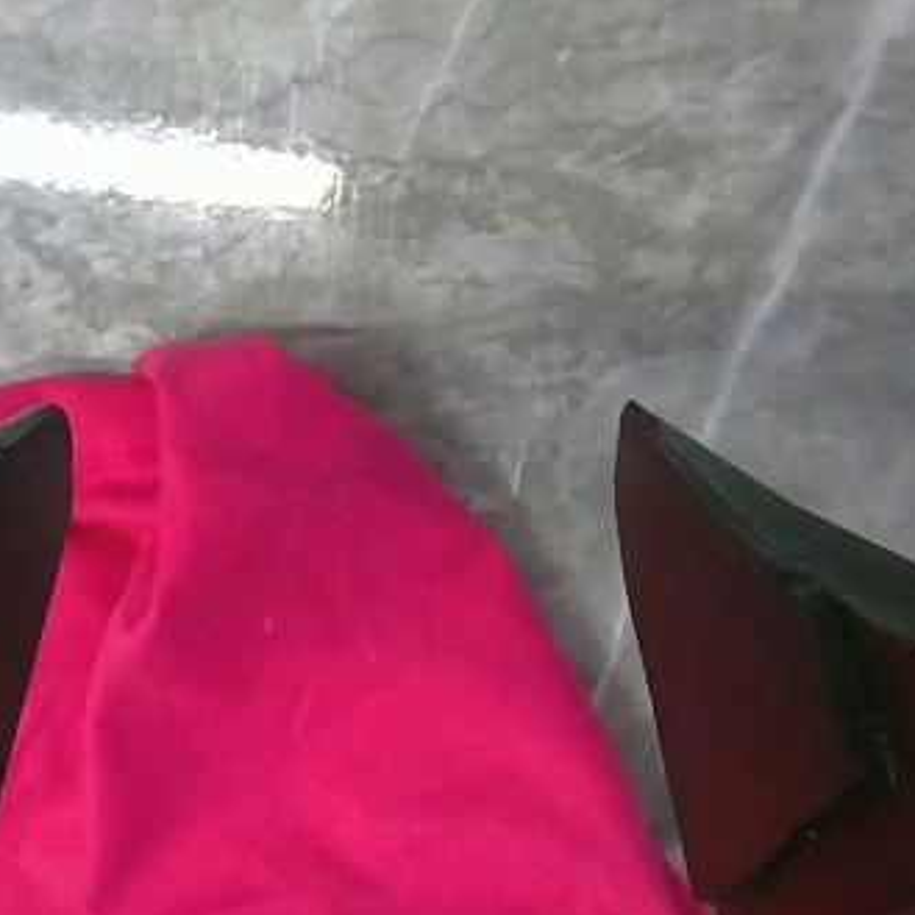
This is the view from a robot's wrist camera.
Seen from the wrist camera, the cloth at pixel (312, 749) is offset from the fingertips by 0.008 m to the left.
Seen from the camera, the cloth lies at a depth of 0.235 m.
